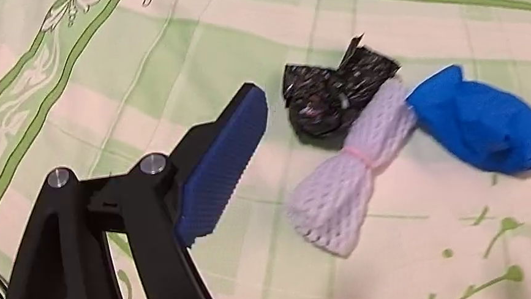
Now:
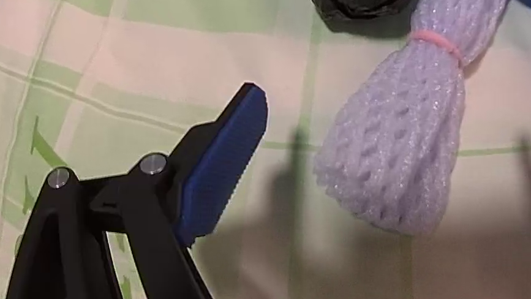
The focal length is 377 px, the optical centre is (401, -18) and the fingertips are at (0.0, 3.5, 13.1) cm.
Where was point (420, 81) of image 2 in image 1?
[341, 172]
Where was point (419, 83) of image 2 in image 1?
[340, 173]
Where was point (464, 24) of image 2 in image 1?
[371, 146]
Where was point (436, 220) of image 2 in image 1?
[349, 247]
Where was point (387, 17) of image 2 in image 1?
[332, 138]
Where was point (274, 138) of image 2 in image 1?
[264, 197]
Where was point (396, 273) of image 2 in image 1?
[326, 275]
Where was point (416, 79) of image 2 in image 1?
[339, 171]
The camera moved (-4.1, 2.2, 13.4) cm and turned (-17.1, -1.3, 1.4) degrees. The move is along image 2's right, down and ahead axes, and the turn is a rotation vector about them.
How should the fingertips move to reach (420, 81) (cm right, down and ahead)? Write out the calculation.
Match in image 1: (341, 172)
Lens distortion: too large to triangulate
Depth ~ 13.2 cm
Right of the camera = (x - centre x) * depth / focal length = (420 - 401) * 13.2 / 377 = 0.7 cm
Down from the camera = (y - centre y) * depth / focal length = (81 - (-18)) * 13.2 / 377 = 3.5 cm
Offset = (right, down, depth) - fingertips = (0.7, 3.5, 13.2) - (0.0, 3.5, 13.1) = (0.7, 0.0, 0.1) cm
Between the fingers? yes
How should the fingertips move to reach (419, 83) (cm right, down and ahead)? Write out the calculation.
Match in image 1: (340, 173)
Lens distortion: too large to triangulate
Depth ~ 13.1 cm
Right of the camera = (x - centre x) * depth / focal length = (419 - 401) * 13.1 / 377 = 0.6 cm
Down from the camera = (y - centre y) * depth / focal length = (83 - (-18)) * 13.1 / 377 = 3.5 cm
Offset = (right, down, depth) - fingertips = (0.6, 3.5, 13.1) - (0.0, 3.5, 13.1) = (0.6, 0.0, 0.0) cm
Between the fingers? yes
